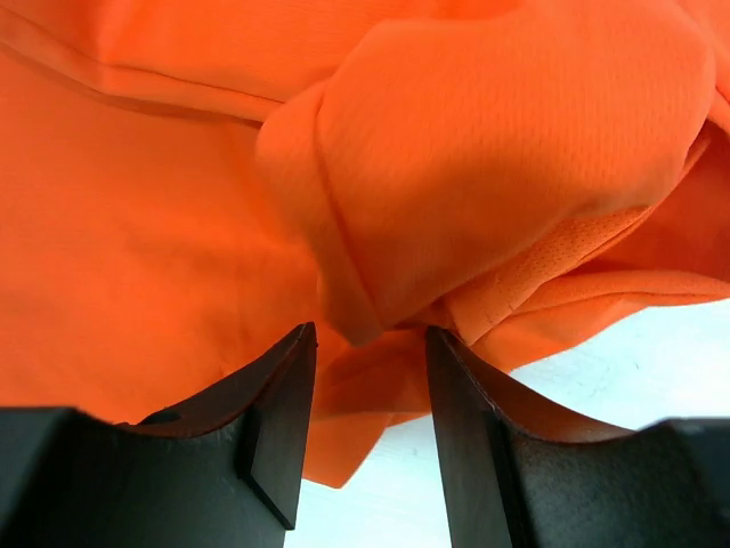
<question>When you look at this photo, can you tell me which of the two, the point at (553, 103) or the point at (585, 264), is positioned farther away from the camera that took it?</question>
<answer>point at (585, 264)</answer>
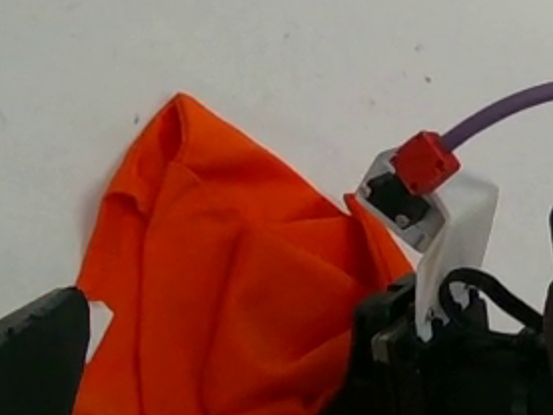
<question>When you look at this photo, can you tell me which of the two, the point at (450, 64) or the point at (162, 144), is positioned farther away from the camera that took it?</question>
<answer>point at (450, 64)</answer>
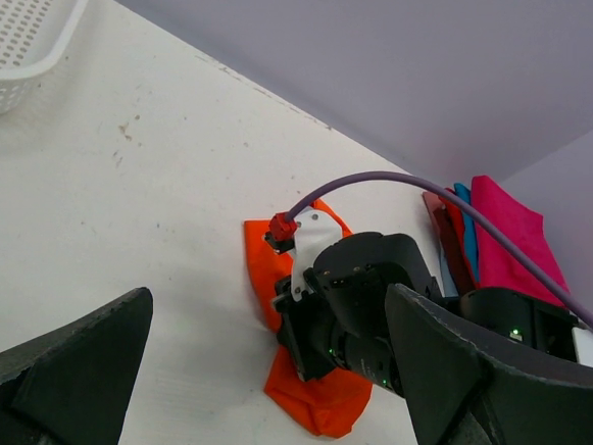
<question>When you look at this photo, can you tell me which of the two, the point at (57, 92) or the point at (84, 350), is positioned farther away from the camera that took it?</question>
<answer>point at (57, 92)</answer>
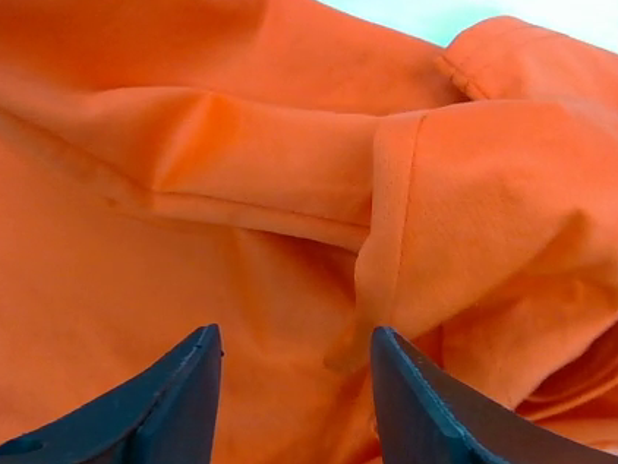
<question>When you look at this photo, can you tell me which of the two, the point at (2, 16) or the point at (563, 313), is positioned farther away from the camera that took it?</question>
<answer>point at (2, 16)</answer>
